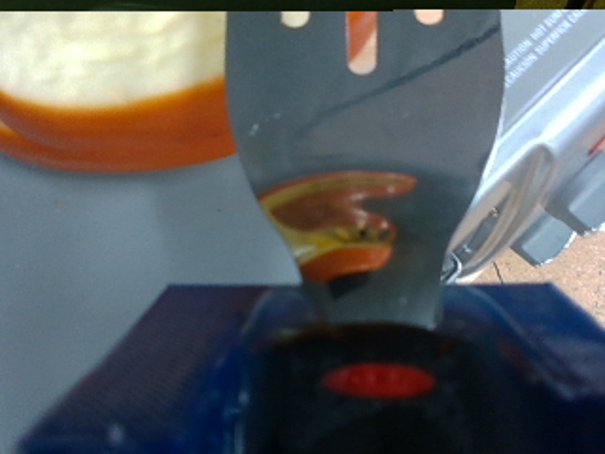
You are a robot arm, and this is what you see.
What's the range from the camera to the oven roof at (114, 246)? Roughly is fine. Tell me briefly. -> About 166 millimetres from the camera.
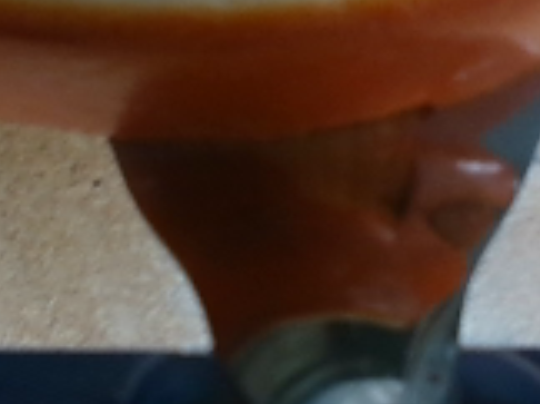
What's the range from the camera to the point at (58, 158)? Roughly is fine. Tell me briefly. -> About 260 millimetres from the camera.
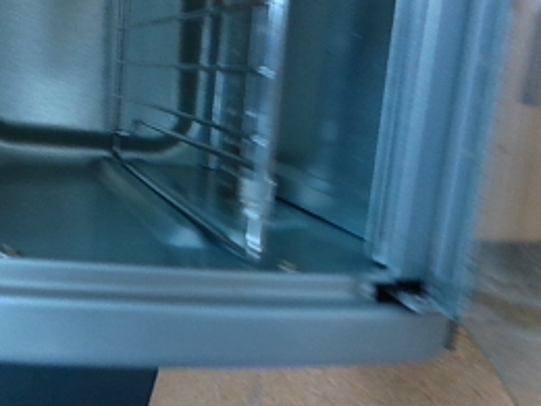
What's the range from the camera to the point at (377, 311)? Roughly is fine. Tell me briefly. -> About 194 millimetres from the camera.
